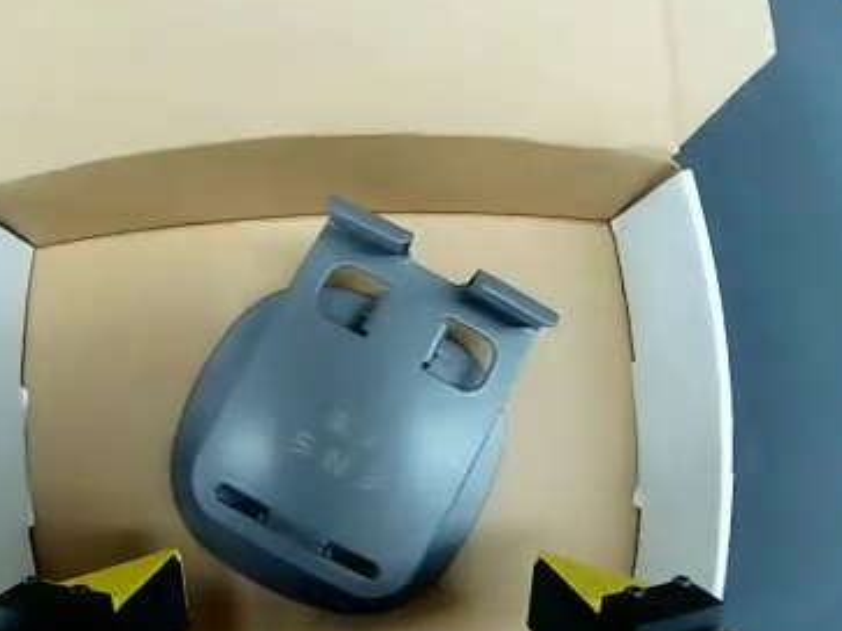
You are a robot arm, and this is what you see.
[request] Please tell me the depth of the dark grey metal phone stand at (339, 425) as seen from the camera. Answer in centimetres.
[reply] The dark grey metal phone stand at (339, 425) sits about 11.0 centimetres away.
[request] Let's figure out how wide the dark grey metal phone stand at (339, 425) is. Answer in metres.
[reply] Roughly 0.079 metres.
